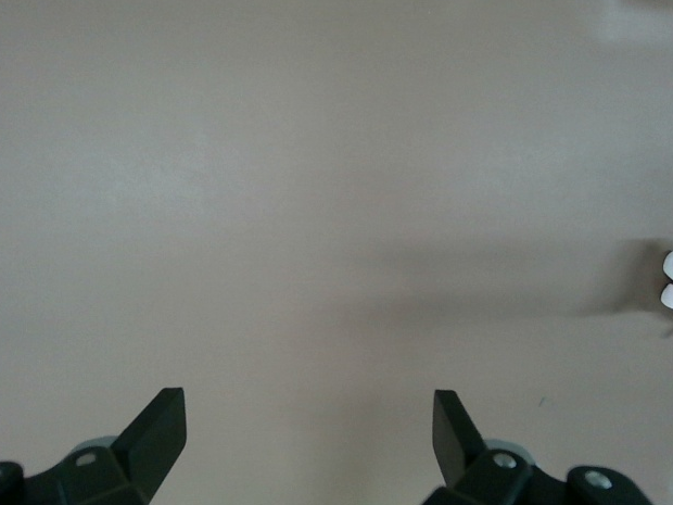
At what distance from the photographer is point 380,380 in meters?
0.669

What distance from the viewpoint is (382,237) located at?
0.646 metres

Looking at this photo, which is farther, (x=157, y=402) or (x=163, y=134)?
(x=163, y=134)

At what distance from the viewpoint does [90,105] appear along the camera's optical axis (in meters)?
0.597

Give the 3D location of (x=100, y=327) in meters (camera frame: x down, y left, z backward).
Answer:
(0.113, 0.356, -0.628)

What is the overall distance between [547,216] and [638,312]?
0.752 ft

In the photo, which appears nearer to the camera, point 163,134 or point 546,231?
point 163,134

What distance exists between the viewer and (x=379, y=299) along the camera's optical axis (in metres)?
0.655

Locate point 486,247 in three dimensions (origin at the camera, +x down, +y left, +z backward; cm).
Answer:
(-0.9, -23.6, -66.0)

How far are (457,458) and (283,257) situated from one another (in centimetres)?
53.4

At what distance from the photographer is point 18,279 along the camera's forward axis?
612mm

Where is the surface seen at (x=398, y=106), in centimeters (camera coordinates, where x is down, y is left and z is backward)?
(-21.7, -9.3, -62.9)

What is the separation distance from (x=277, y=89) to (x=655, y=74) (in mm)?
584

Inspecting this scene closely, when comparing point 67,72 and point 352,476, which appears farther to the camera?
point 352,476

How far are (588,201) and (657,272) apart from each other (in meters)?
0.170

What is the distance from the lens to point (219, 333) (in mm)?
643

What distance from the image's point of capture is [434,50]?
2.048ft

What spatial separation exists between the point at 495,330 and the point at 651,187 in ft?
1.115

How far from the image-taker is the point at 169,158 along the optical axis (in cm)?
61.2

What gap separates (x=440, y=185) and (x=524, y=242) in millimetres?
166

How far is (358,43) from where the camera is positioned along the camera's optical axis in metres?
0.616
